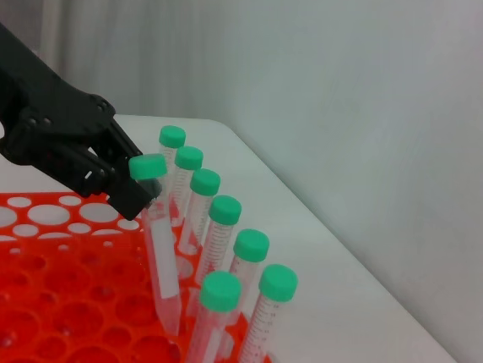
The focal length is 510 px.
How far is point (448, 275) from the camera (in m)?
0.45
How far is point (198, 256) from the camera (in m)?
0.38
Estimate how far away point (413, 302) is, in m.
0.48
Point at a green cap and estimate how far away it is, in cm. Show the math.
Location: (221, 288)
Edges: (215, 310), (226, 272)
Span in pixels = √((226 - 215)² + (310 - 272)²) = 40 px
True span ≈ 2.0 cm
Distance = focal length × true span / span in pixels = 510 × 2.0 / 40 = 25.5 cm
